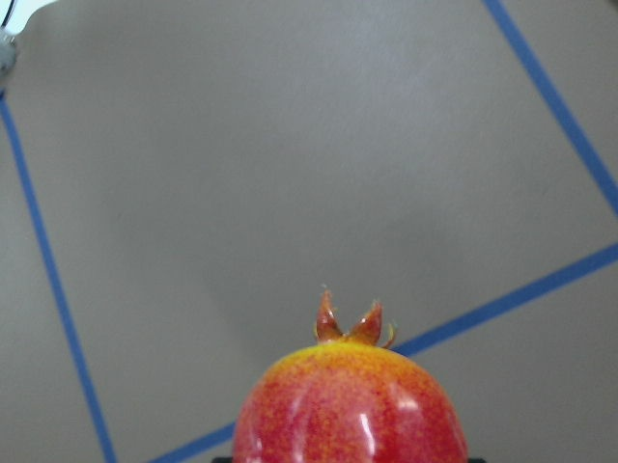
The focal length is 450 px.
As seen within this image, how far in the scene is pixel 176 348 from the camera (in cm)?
34.1

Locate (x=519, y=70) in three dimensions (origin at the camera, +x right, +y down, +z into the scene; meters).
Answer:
(0.146, -0.110, 0.307)

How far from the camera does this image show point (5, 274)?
390 mm

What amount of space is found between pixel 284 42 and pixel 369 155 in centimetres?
11.8

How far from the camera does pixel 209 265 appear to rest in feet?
1.127

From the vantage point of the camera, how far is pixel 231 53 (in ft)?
1.199

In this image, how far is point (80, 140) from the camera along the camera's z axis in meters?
0.390

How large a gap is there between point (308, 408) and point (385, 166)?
0.721ft

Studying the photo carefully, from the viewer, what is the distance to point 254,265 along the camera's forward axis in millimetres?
334

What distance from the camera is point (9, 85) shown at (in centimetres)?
42.0

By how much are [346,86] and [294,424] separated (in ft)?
0.875

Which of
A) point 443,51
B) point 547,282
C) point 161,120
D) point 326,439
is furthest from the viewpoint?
point 161,120

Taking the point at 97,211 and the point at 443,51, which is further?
the point at 97,211

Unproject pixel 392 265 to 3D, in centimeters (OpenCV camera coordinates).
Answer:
(5.8, 2.5, 31.0)

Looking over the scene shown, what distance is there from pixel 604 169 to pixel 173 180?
1.018 feet

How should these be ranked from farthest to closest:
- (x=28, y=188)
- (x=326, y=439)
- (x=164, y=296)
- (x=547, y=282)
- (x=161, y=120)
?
(x=28, y=188)
(x=161, y=120)
(x=164, y=296)
(x=547, y=282)
(x=326, y=439)

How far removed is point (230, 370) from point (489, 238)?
205 millimetres

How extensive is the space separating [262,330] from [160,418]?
0.342 ft

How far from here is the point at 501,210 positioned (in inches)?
11.72

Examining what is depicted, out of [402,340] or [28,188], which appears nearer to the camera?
[402,340]

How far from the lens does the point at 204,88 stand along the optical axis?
0.367 m

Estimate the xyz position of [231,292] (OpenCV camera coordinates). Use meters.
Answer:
(-0.059, 0.048, 0.336)
